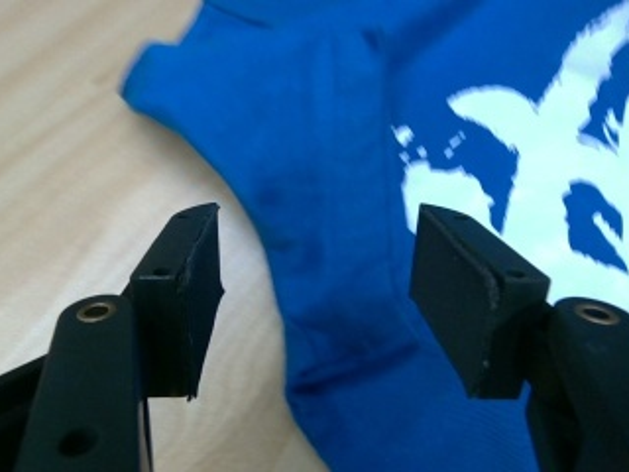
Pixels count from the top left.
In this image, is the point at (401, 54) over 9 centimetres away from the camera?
Yes.
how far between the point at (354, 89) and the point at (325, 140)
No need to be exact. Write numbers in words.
Three centimetres.
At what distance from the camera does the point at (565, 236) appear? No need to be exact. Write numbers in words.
Fifteen centimetres.
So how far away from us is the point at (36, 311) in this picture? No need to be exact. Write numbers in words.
Fifteen centimetres.
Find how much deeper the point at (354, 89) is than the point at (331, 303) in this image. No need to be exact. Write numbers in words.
Four centimetres.
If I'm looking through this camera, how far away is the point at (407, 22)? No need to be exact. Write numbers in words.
Eighteen centimetres.
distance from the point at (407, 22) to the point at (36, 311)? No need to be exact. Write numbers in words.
Nineteen centimetres.
